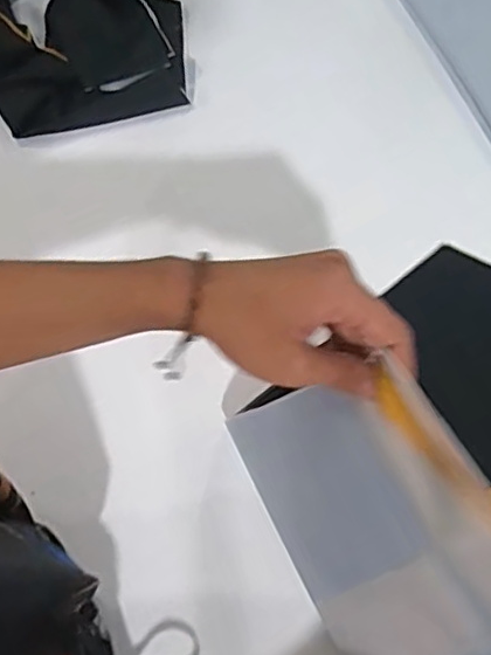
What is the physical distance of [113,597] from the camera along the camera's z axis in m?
0.560

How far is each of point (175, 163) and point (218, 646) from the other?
0.406 metres

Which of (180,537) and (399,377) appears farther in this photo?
(180,537)

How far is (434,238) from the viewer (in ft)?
2.049

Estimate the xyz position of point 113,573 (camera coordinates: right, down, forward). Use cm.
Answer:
(-9.8, 18.3, 56.4)

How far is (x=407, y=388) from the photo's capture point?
1.242 feet

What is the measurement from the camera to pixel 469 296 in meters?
0.601

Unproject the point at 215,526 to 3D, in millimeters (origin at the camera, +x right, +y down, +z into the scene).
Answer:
(-22, 151, 565)

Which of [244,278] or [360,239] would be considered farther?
[360,239]

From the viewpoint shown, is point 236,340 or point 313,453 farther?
point 313,453

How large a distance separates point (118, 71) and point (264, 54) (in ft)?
0.476

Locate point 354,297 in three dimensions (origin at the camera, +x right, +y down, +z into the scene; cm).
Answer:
(5.8, -1.6, 37.0)

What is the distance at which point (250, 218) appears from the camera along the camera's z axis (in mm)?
652

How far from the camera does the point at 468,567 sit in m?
0.384

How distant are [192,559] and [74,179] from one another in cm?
35.0

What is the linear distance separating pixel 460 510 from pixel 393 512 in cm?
5.9

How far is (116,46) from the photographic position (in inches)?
26.64

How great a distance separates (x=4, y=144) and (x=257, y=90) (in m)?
0.249

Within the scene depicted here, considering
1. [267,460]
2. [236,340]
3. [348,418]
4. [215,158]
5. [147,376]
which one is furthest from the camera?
[215,158]

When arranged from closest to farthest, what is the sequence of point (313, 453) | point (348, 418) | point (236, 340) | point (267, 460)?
point (236, 340), point (348, 418), point (313, 453), point (267, 460)

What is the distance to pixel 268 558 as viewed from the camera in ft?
1.819

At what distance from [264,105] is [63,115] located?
194 millimetres

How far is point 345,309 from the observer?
368 millimetres
